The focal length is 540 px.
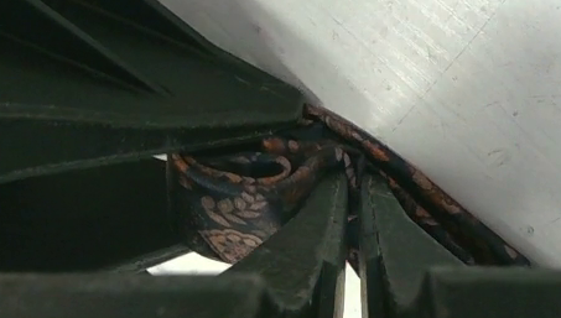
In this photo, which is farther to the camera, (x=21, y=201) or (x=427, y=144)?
(x=21, y=201)

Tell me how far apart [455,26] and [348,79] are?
0.113 feet

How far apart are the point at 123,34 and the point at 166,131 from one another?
33 millimetres

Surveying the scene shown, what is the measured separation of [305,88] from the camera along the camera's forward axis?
147mm

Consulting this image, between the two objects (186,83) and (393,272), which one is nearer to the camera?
(393,272)

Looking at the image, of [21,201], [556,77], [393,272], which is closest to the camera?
[393,272]

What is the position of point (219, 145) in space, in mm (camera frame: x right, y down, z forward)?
(-14, -4, 135)

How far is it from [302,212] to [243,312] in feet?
0.234

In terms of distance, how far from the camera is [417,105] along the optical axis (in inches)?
4.95

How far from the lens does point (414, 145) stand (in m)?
0.134

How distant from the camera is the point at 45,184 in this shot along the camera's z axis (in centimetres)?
16.3

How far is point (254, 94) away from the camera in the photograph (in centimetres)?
13.8

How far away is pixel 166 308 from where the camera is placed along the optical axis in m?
0.035

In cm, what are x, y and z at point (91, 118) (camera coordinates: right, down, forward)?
(-3.7, -0.8, 11.3)

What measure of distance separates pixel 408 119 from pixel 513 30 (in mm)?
37

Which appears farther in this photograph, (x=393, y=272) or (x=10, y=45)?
(x=10, y=45)

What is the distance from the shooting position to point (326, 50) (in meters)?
0.135

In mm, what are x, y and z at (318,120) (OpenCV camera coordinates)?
(11, -10, 145)

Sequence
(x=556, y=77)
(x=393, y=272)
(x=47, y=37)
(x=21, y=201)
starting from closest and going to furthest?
1. (x=393, y=272)
2. (x=556, y=77)
3. (x=47, y=37)
4. (x=21, y=201)

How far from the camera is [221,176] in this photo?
0.134m

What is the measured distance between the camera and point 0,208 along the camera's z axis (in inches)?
6.21

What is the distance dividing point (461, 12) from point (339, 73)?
0.039 meters
